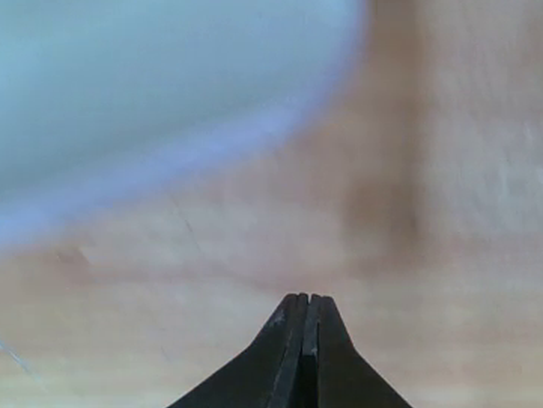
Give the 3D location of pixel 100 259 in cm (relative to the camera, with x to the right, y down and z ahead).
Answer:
(-4.8, 1.6, 18.9)

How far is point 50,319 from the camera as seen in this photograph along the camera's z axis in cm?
19.9

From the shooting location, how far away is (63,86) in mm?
161

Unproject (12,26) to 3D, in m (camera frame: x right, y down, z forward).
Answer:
(-0.061, -0.042, 0.161)

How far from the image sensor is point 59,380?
0.208 metres

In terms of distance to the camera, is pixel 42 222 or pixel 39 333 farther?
pixel 39 333

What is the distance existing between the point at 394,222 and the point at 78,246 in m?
0.089

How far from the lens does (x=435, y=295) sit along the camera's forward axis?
174 mm

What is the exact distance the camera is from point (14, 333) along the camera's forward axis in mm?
204

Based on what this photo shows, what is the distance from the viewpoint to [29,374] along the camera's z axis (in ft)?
0.685

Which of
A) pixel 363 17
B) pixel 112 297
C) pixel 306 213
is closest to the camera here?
pixel 363 17

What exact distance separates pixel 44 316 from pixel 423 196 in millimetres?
118

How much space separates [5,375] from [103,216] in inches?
2.72

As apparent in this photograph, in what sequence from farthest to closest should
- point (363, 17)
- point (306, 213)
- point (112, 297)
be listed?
point (112, 297), point (306, 213), point (363, 17)

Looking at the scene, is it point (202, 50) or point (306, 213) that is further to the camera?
point (306, 213)

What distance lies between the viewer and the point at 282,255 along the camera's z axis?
7.00 inches

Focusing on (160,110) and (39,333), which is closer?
(160,110)

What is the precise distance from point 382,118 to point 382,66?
0.012 meters

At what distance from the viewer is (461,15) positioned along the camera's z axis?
147mm

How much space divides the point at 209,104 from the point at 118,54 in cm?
2.5

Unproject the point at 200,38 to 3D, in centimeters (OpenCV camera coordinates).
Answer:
(-1.6, -3.7, 15.1)

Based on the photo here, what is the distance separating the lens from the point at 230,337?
19.1 cm
